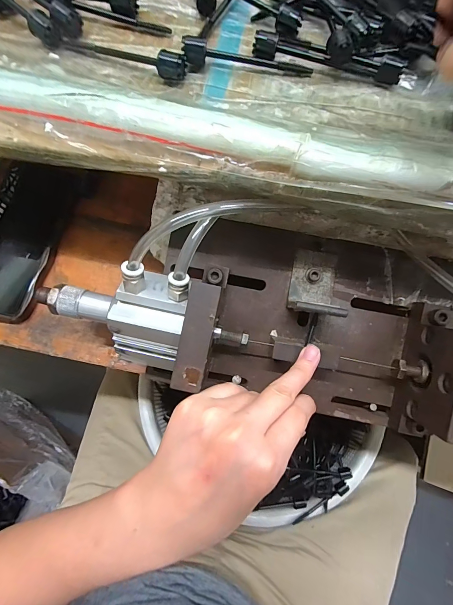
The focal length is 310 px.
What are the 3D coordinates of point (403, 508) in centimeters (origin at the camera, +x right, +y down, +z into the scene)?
(25.0, 29.1, 44.5)

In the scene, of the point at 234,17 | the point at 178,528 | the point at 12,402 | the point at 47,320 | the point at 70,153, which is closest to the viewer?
the point at 178,528

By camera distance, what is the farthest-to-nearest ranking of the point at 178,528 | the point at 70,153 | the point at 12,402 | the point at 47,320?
the point at 12,402
the point at 47,320
the point at 70,153
the point at 178,528

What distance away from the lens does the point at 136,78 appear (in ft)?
0.69

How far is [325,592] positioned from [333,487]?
10.8cm

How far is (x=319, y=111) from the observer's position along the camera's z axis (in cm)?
20.3

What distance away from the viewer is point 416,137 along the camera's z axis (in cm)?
19.9

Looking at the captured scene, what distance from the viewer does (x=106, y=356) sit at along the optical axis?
11.51 inches

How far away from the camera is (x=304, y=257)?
259 millimetres

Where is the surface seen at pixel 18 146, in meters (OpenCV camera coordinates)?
(-0.132, -0.099, 0.200)

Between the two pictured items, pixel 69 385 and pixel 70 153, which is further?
pixel 69 385

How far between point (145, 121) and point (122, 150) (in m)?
0.02

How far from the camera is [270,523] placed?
0.41 m

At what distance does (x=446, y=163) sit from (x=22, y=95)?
0.826 ft

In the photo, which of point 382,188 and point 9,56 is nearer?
point 382,188

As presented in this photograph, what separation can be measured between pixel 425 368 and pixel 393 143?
15.5cm

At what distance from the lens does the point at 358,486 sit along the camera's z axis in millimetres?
431

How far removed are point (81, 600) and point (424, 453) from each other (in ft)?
2.62

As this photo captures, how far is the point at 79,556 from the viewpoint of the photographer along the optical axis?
188 mm

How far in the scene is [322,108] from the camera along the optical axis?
207 millimetres

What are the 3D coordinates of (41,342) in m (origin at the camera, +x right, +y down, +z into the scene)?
(-0.175, 0.038, 0.297)

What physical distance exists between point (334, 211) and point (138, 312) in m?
0.15

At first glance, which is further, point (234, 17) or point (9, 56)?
point (234, 17)
